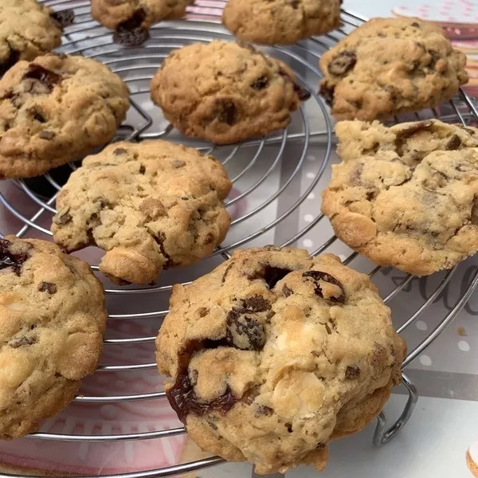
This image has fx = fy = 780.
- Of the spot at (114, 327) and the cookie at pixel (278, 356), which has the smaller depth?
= cookie at pixel (278, 356)
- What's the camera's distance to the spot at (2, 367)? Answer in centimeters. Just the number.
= 23.4
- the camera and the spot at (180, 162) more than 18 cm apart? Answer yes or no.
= Yes.
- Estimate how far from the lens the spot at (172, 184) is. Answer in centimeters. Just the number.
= 28.5
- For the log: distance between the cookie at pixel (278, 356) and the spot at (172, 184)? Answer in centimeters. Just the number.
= 8.7
